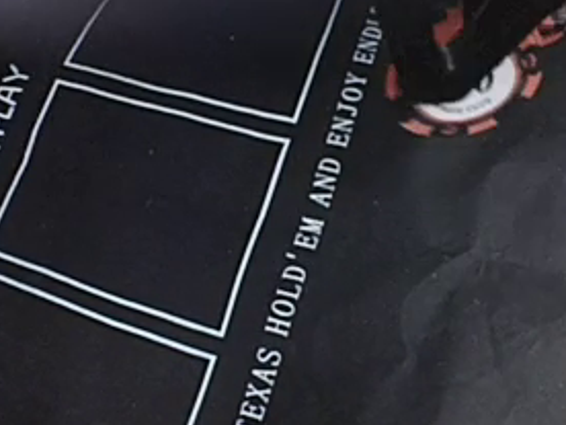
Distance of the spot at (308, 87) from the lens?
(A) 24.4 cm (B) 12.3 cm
(A) 24.4 cm
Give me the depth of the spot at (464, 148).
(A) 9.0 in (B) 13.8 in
(A) 9.0 in
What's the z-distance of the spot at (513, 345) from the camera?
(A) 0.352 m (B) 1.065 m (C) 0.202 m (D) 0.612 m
(C) 0.202 m
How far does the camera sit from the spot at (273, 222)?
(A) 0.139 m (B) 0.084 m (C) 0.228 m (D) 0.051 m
(C) 0.228 m
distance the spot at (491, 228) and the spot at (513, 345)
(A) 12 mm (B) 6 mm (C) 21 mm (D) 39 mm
(D) 39 mm
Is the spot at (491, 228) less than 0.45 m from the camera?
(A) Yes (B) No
(A) Yes
